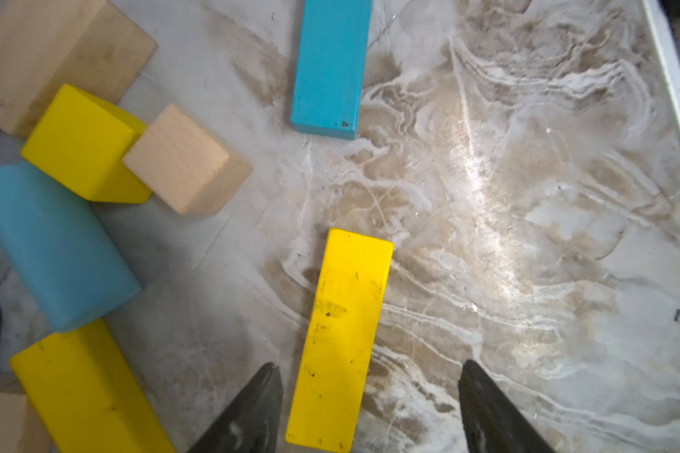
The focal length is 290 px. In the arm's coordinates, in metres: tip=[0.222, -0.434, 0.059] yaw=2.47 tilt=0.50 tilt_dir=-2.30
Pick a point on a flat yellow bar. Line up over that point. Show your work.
Flat yellow bar: pixel (348, 324)
Going straight down, the gripper lands at: (369, 340)
Error right in the picture ~ -0.009 m
Error up in the picture ~ 0.005 m
Picture right, in the arm's axes = (cos(yaw), sin(yaw)) = (cos(2.47), sin(2.47)) = (-0.783, 0.622)
Picture up, in the arm's axes = (-sin(yaw), cos(yaw)) = (-0.622, -0.783)
Move = error right * picture right + error up * picture up = -0.009 * (-0.783, 0.622) + 0.005 * (-0.622, -0.783) = (0.004, -0.010) m
New position = tip + move = (0.222, -0.434) + (0.004, -0.010) = (0.226, -0.444) m
Distance to move = sqrt(0.004**2 + (-0.010)**2) = 0.011 m
Lined up before the move (within 0.02 m)? 0.011 < 0.02, so yes
